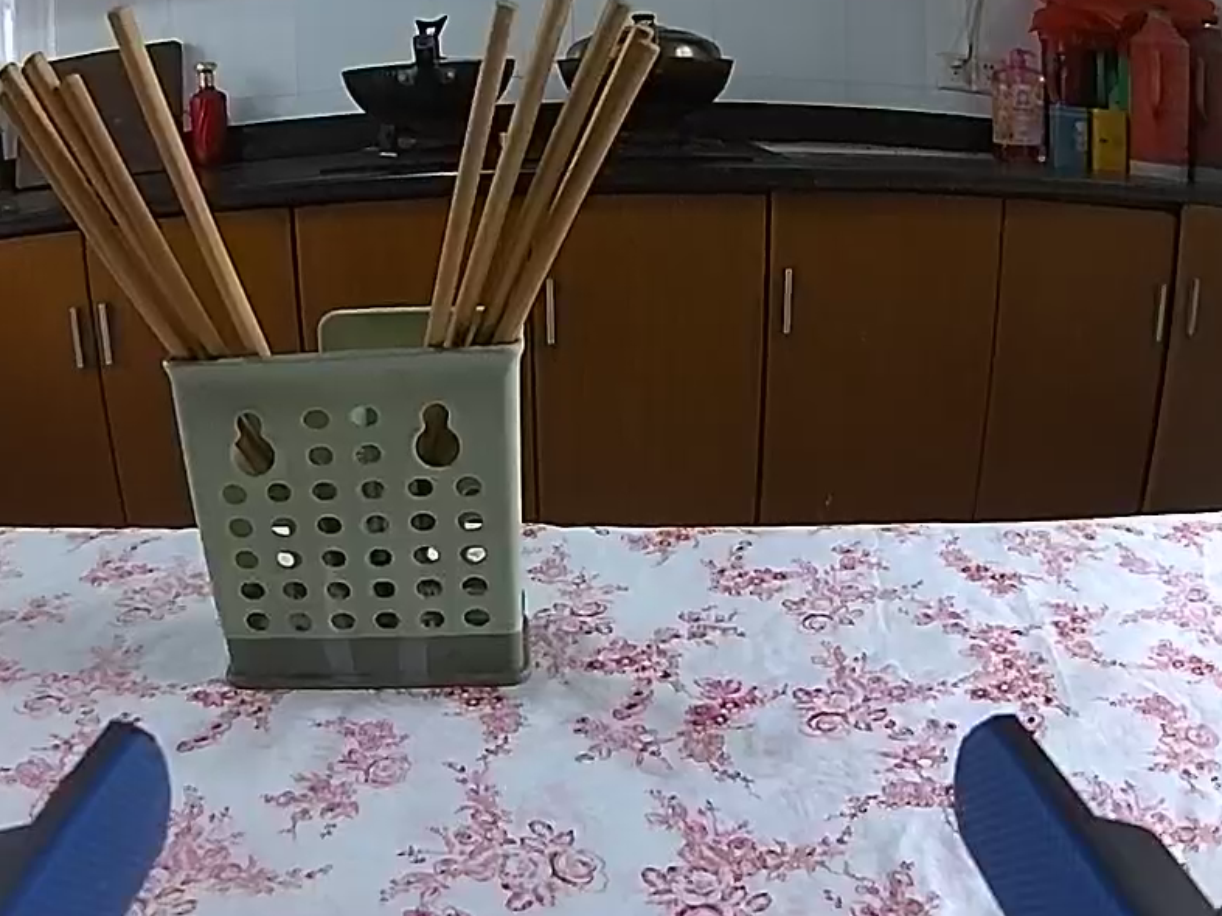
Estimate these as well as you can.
the pale patterned holder physical width = 126 mm
the chopstick at (219,256) range from camera = 297 mm
distance from camera to the pale patterned holder = 347 mm
